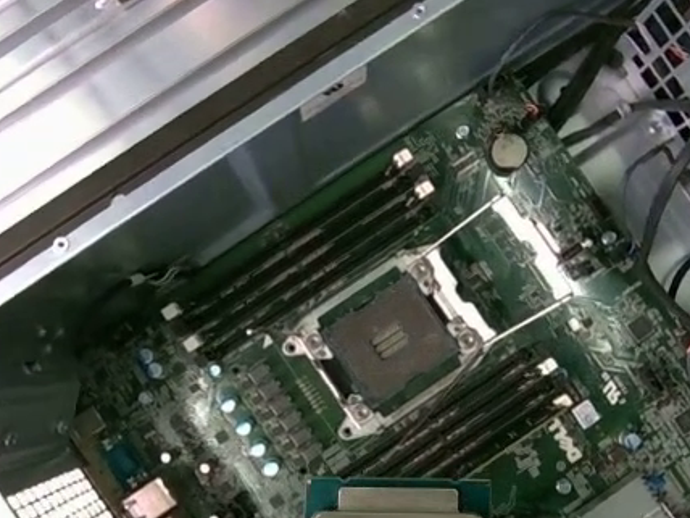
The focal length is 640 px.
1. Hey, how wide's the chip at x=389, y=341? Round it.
It's about 6 centimeters across.
